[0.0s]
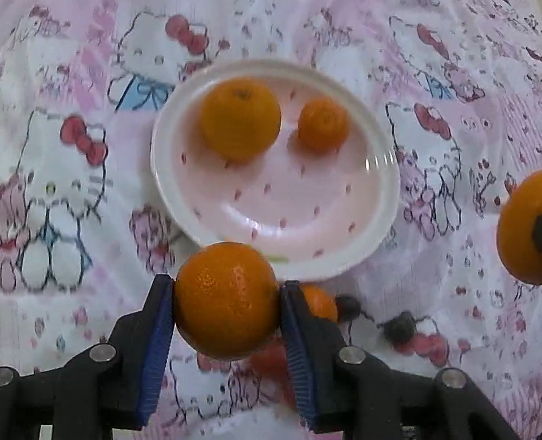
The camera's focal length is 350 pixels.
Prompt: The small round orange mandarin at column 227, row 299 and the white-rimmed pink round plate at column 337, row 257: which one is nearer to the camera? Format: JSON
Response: {"result": "small round orange mandarin"}

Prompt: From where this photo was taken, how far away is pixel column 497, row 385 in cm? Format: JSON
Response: {"result_cm": 23.4}

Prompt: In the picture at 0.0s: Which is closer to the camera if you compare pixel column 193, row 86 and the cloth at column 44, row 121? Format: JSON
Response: {"result": "cloth at column 44, row 121"}

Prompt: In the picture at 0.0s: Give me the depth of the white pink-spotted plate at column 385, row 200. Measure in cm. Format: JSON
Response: {"result_cm": 27.6}

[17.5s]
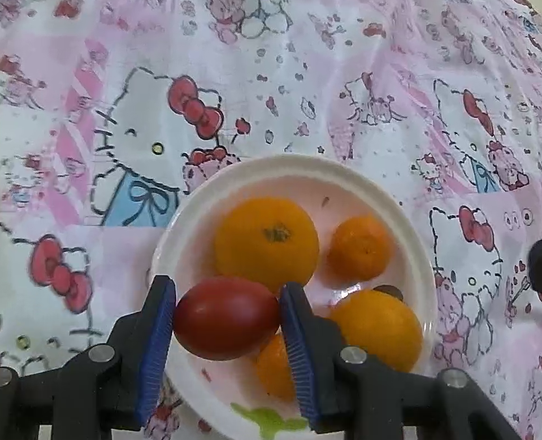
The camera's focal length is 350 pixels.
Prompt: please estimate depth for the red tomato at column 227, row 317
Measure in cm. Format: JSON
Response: {"result_cm": 10.8}

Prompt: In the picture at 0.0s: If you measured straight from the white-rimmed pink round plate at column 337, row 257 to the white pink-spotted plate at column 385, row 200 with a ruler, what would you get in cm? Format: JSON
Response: {"result_cm": 6.8}

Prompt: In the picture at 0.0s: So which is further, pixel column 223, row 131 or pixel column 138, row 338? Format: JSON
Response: {"result": "pixel column 223, row 131"}

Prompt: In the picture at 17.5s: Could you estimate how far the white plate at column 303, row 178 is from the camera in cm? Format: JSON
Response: {"result_cm": 24.7}

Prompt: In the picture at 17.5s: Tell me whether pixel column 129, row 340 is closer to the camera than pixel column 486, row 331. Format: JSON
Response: {"result": true}

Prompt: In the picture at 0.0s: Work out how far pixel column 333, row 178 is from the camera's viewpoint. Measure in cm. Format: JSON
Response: {"result_cm": 29.3}

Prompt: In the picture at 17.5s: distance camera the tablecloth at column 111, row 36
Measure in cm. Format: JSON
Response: {"result_cm": 24.9}

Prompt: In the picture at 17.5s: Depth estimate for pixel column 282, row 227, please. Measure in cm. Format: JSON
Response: {"result_cm": 19.0}

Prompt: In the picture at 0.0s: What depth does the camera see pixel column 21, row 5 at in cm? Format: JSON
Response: {"result_cm": 24.4}

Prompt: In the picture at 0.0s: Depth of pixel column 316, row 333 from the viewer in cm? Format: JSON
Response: {"result_cm": 9.2}

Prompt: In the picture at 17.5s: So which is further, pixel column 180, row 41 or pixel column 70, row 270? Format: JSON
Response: {"result": "pixel column 180, row 41"}

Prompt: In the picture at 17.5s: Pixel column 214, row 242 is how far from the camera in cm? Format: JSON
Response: {"result_cm": 20.4}

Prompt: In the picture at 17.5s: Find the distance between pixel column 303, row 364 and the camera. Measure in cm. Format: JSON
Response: {"result_cm": 8.5}

